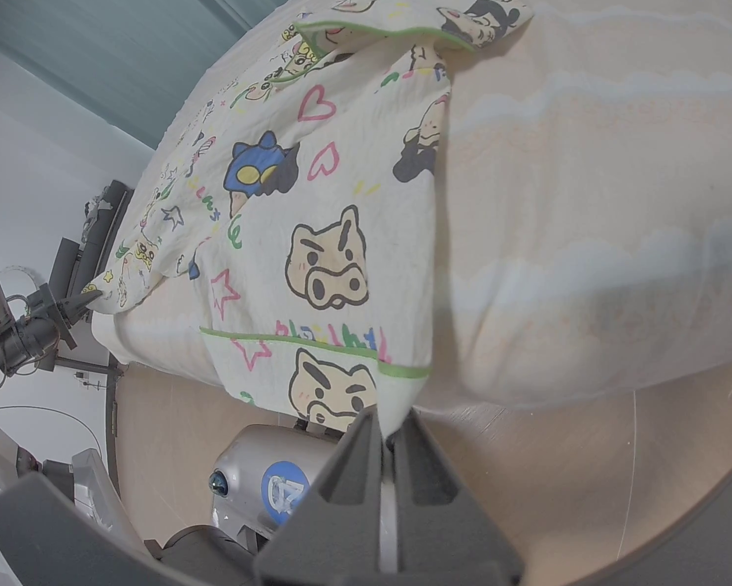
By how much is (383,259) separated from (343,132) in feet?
0.226

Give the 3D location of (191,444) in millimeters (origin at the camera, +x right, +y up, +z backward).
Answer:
(-703, -616, -832)

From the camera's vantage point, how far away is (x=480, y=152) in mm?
81

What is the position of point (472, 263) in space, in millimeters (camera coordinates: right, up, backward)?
(34, 9, -77)

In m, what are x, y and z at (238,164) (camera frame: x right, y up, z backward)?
(-0.081, 0.079, -0.138)

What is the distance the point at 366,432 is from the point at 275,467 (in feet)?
1.106

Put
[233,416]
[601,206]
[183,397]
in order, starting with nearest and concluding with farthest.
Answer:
[601,206]
[233,416]
[183,397]

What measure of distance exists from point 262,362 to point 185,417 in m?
1.151

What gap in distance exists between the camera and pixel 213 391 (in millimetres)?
833

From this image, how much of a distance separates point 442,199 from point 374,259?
0.107 feet

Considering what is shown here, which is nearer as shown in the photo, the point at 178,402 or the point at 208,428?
the point at 208,428

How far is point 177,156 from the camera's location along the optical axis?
1.220 ft

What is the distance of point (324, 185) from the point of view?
0.361 ft

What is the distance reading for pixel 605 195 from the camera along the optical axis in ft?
0.187

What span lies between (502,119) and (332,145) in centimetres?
7.7

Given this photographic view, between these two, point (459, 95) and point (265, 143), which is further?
point (265, 143)

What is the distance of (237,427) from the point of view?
0.730m

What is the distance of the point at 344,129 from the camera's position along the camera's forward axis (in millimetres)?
107

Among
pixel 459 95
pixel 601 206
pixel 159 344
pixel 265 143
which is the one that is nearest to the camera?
pixel 601 206

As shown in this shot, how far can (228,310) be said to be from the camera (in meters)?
0.133

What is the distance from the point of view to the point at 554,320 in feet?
0.217

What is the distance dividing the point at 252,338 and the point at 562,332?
0.133 m
